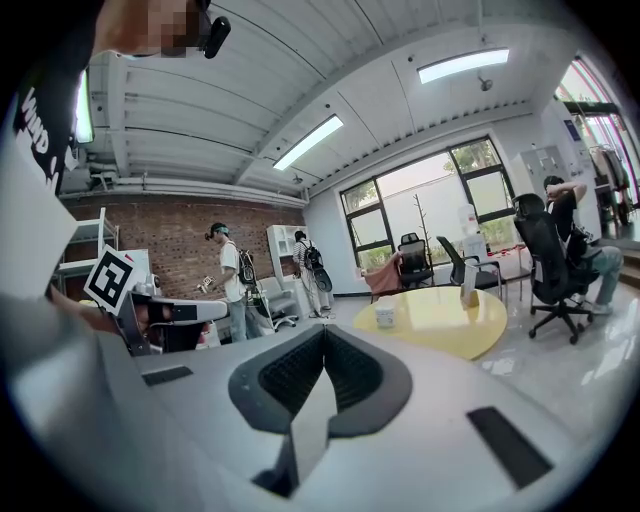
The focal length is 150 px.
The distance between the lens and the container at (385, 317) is 0.49 m.
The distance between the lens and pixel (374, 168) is 2.89 m.
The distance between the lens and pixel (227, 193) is 2.39 m.
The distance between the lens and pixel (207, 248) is 2.19 m.
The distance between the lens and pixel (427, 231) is 2.65 m.
